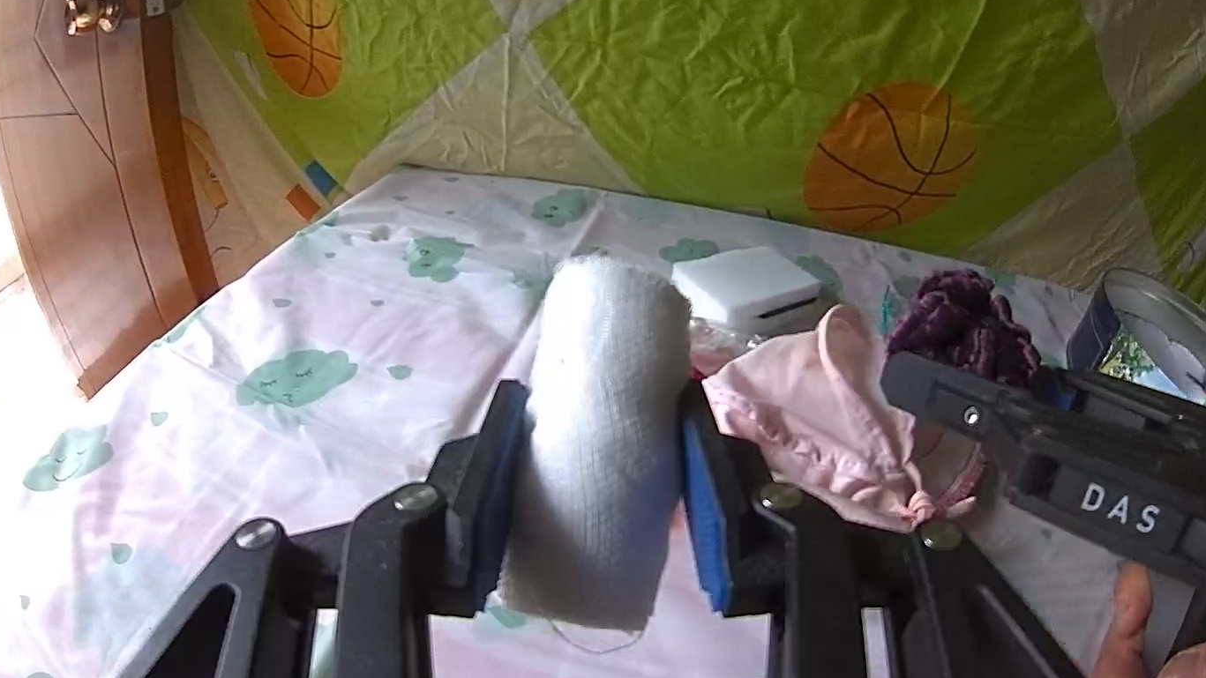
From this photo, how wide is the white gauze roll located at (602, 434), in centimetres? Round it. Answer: 3
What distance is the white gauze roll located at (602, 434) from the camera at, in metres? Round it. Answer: 0.09
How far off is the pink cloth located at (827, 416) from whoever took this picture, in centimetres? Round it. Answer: 20
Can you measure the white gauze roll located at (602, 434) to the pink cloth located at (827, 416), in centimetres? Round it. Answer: 15
